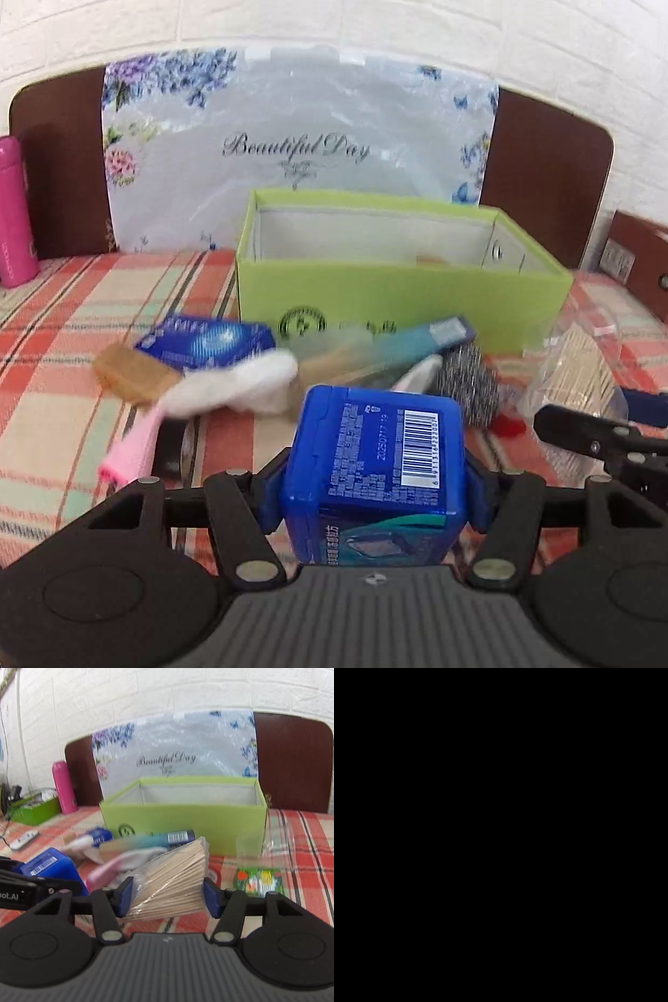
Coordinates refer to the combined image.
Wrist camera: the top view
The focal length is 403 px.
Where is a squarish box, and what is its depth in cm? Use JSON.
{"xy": [375, 477], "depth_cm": 10.8}
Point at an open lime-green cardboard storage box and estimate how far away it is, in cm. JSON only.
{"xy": [402, 292], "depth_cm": 29.2}
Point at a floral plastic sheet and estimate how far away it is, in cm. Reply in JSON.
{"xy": [299, 146], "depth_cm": 41.4}
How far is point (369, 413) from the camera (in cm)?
12.7
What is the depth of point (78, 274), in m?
0.377
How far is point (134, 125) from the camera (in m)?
0.346
